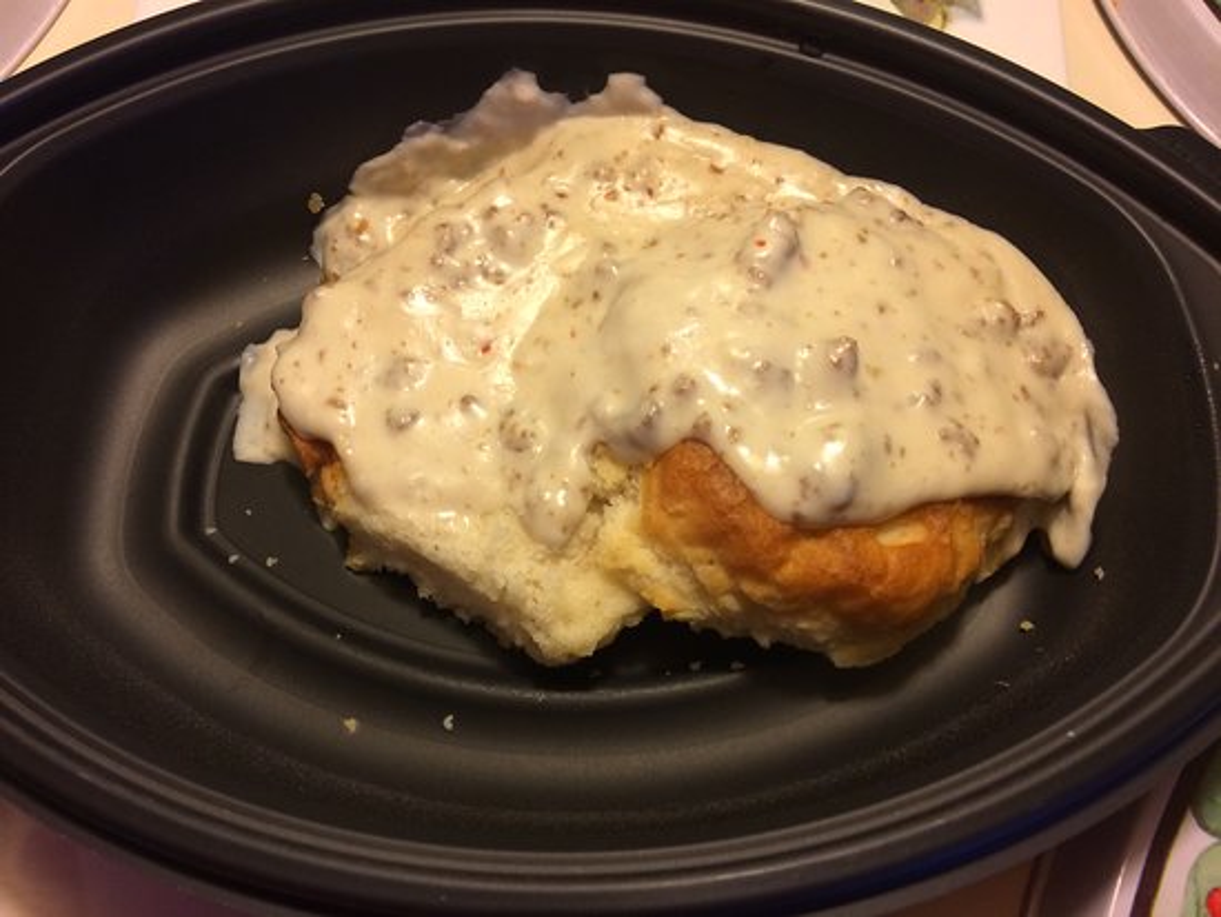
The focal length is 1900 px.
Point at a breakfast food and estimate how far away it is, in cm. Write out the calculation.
Location: (675, 387)
Edge pixels: (256, 347), (1108, 447)
Apparent span = sqrt((1108 - 256)^2 + (447 - 347)^2) = 858 px
True span ≈ 15.5 cm
Distance = focal length * true span / apparent span = 1900 * 15.5 / 858 = 34.3 cm
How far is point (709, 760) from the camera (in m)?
0.344
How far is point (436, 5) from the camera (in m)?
0.370
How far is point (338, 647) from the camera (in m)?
0.358
